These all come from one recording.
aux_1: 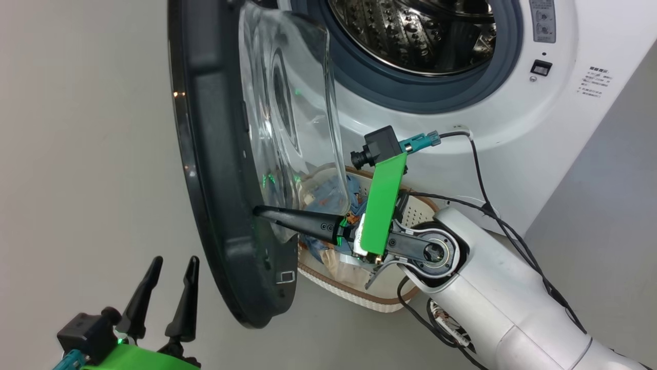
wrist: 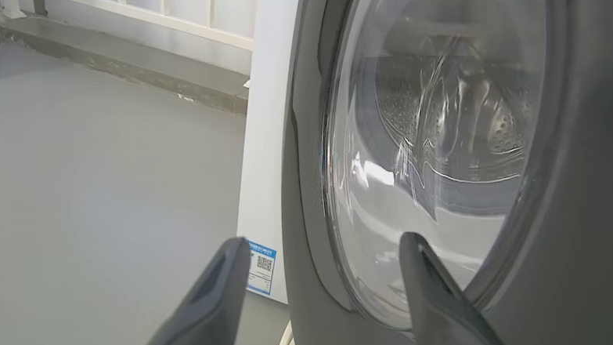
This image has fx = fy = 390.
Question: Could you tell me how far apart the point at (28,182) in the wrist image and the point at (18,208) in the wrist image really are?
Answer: 9.3 cm

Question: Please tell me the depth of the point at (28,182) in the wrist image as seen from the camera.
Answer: 84.1 cm

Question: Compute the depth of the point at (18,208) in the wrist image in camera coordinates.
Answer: 76.8 cm

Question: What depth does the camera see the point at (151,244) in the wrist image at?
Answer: 74.8 cm

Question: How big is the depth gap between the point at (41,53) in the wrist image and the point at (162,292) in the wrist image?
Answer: 85.4 cm

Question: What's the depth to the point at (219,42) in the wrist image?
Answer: 148.7 cm

